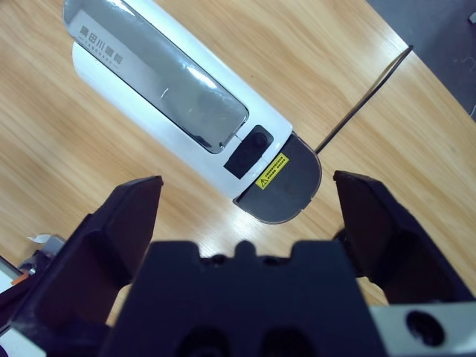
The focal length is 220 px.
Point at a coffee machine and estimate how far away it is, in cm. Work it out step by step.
Position in the image: (187, 111)
Edge pixels: (155, 139), (221, 62)
Size in the image = sqrt((221 - 155)^2 + (139 - 62)^2) = 101 px
Real size: about 9.3 cm
Depth = focal length * real size / size in the image = 220 * 9.3 / 101 = 20.3 cm
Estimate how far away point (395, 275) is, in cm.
7.7
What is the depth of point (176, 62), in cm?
18.0
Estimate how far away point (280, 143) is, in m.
0.197
